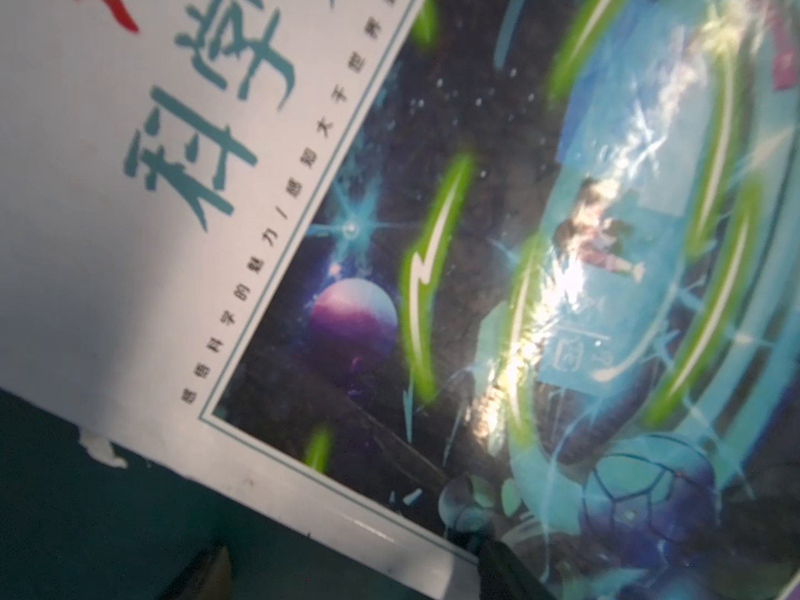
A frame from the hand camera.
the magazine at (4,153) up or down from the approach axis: up
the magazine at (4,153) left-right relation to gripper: left
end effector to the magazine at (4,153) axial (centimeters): 1.6
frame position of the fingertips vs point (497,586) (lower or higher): higher
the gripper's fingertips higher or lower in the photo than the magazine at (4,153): lower
